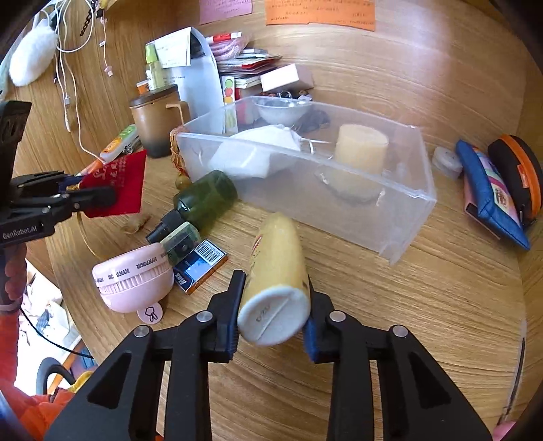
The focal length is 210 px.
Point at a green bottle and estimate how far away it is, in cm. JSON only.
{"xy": [202, 203], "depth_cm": 18.1}
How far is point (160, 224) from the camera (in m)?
0.171
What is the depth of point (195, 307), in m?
0.146
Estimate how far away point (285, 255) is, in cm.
10.1
